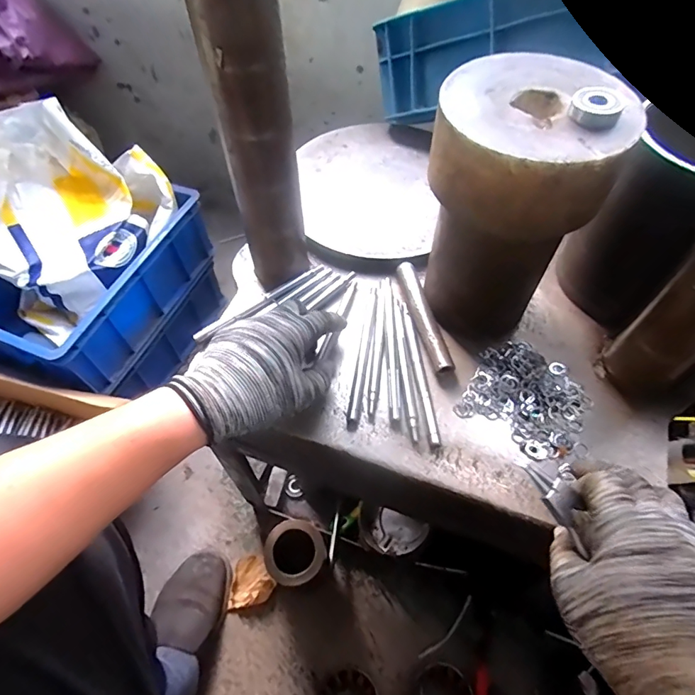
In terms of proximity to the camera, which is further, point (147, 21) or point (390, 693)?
point (147, 21)

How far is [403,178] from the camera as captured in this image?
1.955 feet

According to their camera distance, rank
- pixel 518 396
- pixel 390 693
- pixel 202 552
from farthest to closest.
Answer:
pixel 202 552 → pixel 390 693 → pixel 518 396

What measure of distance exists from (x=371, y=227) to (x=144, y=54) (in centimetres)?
85.9

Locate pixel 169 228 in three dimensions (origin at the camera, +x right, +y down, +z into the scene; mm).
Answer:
(-312, -210, 808)

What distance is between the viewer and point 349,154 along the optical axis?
2.052 ft

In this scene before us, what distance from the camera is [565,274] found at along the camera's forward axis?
20.49 inches

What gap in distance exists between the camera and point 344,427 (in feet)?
1.433

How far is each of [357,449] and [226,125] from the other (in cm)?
30.2

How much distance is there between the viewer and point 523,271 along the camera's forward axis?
439mm

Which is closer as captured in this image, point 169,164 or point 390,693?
point 390,693

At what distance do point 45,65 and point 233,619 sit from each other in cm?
109.2

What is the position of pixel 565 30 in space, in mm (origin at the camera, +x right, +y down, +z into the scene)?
(245, -356, 516)

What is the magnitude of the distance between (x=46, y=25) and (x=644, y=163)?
1.105 m

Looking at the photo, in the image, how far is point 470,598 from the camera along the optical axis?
2.400ft

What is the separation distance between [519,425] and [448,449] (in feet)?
0.241

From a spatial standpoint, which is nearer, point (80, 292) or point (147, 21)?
point (80, 292)

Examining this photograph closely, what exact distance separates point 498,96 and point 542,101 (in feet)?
0.127

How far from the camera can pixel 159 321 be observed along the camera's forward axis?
86.1 cm

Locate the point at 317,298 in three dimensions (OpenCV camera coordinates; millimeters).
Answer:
(-33, -54, 507)

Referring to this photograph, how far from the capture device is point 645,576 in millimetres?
274

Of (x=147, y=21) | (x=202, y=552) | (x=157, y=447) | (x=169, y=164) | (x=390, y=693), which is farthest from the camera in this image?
(x=169, y=164)

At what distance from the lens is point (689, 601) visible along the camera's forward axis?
0.884 feet
